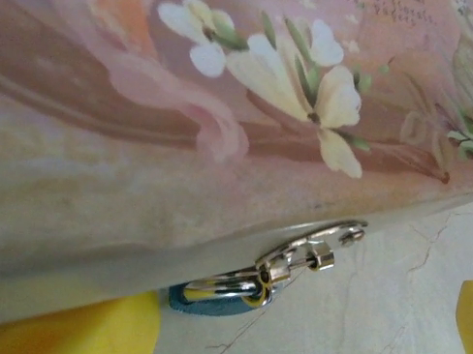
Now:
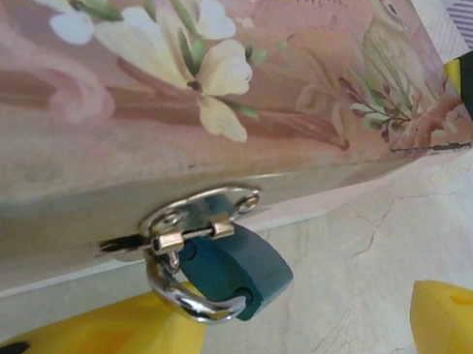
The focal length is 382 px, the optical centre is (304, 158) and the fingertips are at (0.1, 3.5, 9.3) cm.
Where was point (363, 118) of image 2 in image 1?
[459, 147]
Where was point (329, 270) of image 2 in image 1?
[384, 284]
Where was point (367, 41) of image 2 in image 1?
[457, 61]
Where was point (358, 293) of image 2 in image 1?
[411, 310]
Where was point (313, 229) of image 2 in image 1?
[370, 242]
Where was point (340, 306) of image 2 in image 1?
[394, 322]
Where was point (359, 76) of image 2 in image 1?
[452, 101]
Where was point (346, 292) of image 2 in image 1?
[400, 309]
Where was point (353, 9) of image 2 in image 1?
[442, 27]
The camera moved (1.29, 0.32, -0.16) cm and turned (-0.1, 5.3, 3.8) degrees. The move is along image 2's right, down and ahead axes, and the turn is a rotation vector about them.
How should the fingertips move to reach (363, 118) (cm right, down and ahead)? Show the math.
Match in image 1: (459, 147)
Lens distortion: small
Without the rotation = (459, 147) rotated by (0.1, -5.3, -3.8) degrees = (418, 138)
Disparity in x = 418 − 363 = 55 px
Pixels from centre = 418 − 304 = 114 px
Depth = (focal length × move right − pixels from centre × move ahead) ÷ disparity = (382 × 1.29 − 114 × (-0.16)) ÷ 55 = (492.78 − (-18.24)) ÷ 55 = 511.02 ÷ 55 = 9.3 cm
Right of the camera = (x − centre x) × depth ÷ focal length = (363 − 304) × 9.3 ÷ 382 = 1.4 cm
Down from the camera = (y − centre y) × depth ÷ focal length = (118 − 158) × 9.3 ÷ 382 = -1.0 cm
Offset = (right, down, depth) − fingertips = (1.4, -1.0, 9.3) − (0.1, 3.5, 9.3) = (1.3, -4.5, 0.0) cm
Between the fingers? no
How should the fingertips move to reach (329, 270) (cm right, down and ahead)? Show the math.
Match in image 1: (384, 284)
Lens distortion: small
Without the rotation = (384, 284) rotated by (0.1, -5.3, -3.8) degrees = (356, 277)
Disparity in x = 356 − 329 = 27 px
Pixels from centre = 356 − 304 = 52 px
Depth = (focal length × move right − pixels from centre × move ahead) ÷ disparity = (382 × 1.29 − 52 × (-0.16)) ÷ 27 = (492.78 − (-8.32)) ÷ 27 = 501.1 ÷ 27 = 18.6 cm
Right of the camera = (x − centre x) × depth ÷ focal length = (329 − 304) × 18.6 ÷ 382 = 1.2 cm
Down from the camera = (y − centre y) × depth ÷ focal length = (270 − 158) × 18.6 ÷ 382 = 5.5 cm
Offset = (right, down, depth) − fingertips = (1.2, 5.5, 18.6) − (0.1, 3.5, 9.3) = (1.1, 2.0, 9.3) cm
Between the fingers? no
